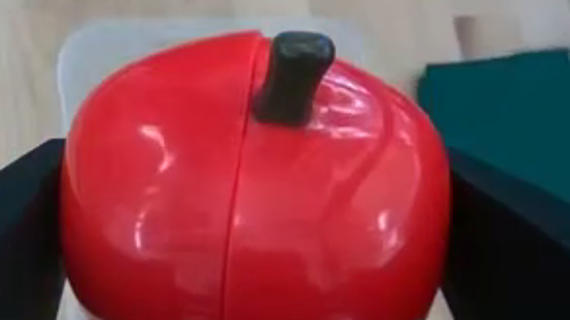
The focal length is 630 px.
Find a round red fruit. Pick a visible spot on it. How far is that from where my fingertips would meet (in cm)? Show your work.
Where the fingertips would meet: at (259, 177), depth ≈ 11.0 cm
Round red fruit: at (244, 219), depth ≈ 7.5 cm
Forward = object depth − fingertip depth = 7.5 − 11.0 = -3.5 cm
Right of the fingertips ≈ -0.5 cm
Down from the fingertips ≈ -0.1 cm
Straight-line distance = √(forward² + right² + down²) = √((-3.5)² + (-0.5)² + (-0.1)²) = 3.5 cm
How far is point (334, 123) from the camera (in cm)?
8.3
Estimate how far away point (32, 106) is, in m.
0.336
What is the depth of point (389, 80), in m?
0.375
